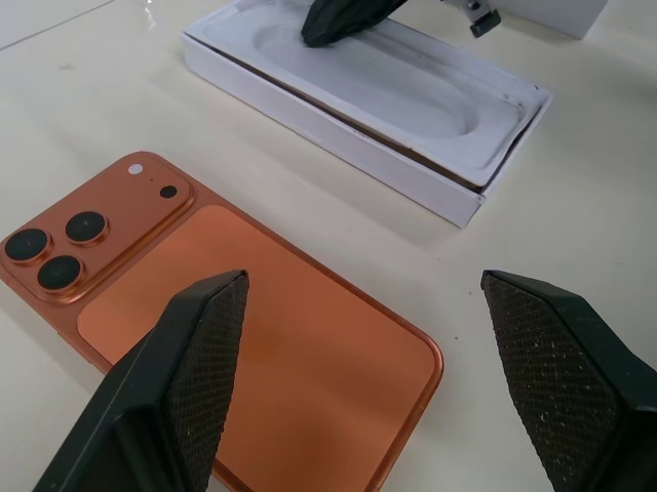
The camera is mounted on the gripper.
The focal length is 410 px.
<question>Checking: how far is the white box at (339, 133) from my camera right now? Measure in meters.</question>
<answer>0.191</answer>
